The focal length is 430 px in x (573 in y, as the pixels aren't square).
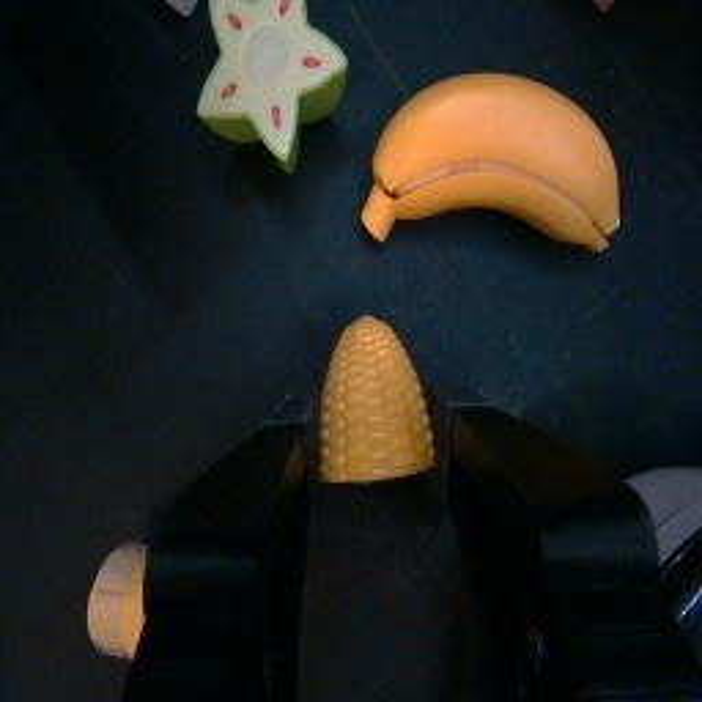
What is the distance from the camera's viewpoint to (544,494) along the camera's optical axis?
0.078 m

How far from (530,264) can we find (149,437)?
0.493ft

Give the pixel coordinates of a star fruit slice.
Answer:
(278, 75)

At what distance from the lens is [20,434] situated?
16.1cm

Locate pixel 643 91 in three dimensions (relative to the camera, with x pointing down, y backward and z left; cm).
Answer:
(-7.4, -16.3, -11.1)

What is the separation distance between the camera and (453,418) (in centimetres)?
11.4

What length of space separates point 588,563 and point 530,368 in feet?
0.309

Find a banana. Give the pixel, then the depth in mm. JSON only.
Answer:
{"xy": [494, 163], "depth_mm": 142}

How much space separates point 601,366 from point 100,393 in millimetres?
187

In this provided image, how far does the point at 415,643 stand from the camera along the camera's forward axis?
157mm

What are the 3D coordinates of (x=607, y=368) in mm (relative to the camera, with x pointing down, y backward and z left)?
(6, -158, -94)

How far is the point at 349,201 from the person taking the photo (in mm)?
163

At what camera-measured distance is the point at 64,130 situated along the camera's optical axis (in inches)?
6.56

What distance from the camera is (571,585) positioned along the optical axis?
0.071m

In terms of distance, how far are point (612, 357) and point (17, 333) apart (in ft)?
0.736

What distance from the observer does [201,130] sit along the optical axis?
6.50 inches
